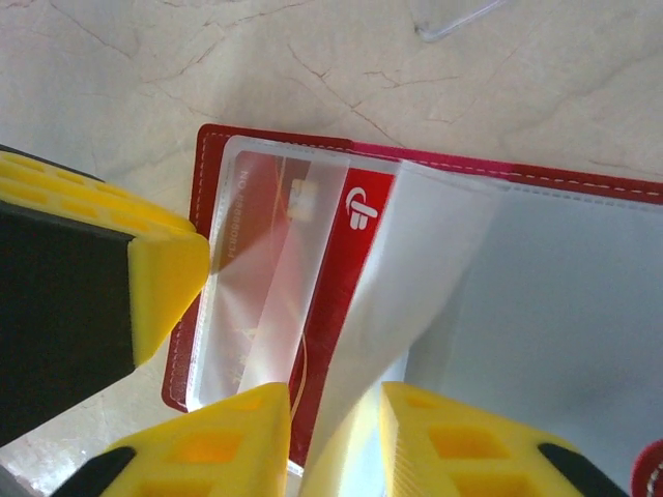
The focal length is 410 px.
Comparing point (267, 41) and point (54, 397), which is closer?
point (54, 397)

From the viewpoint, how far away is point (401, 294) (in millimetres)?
109

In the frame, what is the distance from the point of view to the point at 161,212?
0.133 metres

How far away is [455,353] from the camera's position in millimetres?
107

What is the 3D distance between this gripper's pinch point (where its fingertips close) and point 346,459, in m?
0.031

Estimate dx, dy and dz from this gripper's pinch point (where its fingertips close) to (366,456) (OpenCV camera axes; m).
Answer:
(0.009, 0.021, 0.017)

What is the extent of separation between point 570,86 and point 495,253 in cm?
4.3

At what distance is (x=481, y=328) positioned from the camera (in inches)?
4.12

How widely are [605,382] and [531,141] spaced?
0.199 ft

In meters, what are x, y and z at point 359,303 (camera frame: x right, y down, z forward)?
(0.009, 0.015, 0.114)

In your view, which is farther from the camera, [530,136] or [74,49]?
[74,49]

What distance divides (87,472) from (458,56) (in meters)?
0.119

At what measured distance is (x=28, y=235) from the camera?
0.079 m

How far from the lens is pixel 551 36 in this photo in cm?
9.8

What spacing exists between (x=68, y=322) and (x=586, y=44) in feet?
0.443

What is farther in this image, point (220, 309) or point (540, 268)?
point (220, 309)

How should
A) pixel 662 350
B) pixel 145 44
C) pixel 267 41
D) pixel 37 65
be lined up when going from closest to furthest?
pixel 662 350, pixel 267 41, pixel 145 44, pixel 37 65

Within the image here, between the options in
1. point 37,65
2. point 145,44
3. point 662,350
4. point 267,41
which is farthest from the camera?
point 37,65

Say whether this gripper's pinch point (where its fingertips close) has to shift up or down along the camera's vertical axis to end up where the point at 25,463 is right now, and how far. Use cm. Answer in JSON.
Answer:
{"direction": "down", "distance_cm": 7.6}

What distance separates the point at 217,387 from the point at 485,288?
10.0cm

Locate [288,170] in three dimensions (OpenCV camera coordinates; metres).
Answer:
(-0.012, -0.025, 0.126)

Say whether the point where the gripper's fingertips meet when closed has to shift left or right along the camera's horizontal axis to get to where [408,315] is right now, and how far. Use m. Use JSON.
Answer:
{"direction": "right", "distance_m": 0.020}

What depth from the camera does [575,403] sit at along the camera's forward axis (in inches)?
3.85

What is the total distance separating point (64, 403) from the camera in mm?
95

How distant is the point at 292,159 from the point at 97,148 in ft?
0.313

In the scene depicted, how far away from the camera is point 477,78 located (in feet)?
0.345

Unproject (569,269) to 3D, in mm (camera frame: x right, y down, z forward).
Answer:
(59, 5, 97)
